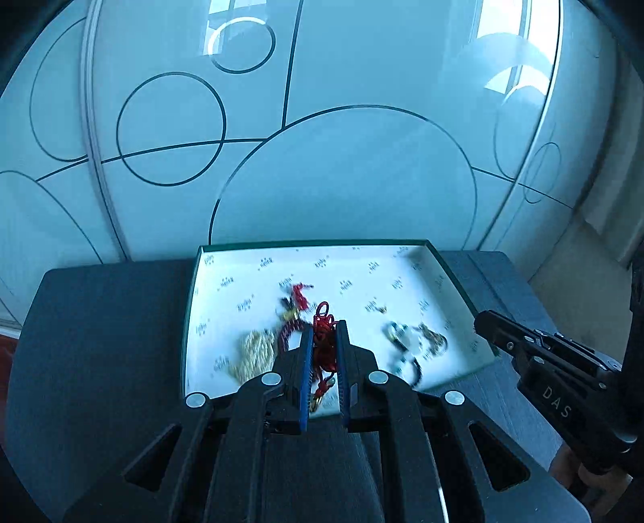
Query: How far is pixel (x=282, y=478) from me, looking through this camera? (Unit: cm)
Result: 14.3 cm
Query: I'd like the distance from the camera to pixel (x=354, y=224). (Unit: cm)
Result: 37.1 cm
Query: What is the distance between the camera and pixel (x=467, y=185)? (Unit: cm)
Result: 36.1 cm
